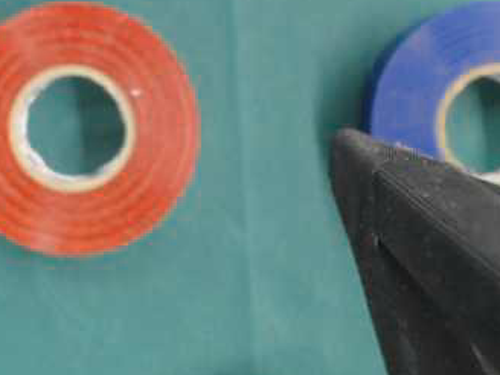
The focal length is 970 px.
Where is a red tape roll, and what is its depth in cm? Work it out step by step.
Location: (55, 214)
Edge pixels: (37, 6), (115, 249)
Apparent size = √((115 - 37)² + (249 - 6)²) = 255 px
Physical size ≈ 7.5 cm
Distance = focal length × physical size / apparent size = 970 × 7.5 / 255 = 28.5 cm
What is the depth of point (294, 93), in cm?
30.7
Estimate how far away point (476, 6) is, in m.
0.29
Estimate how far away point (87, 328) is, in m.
0.31
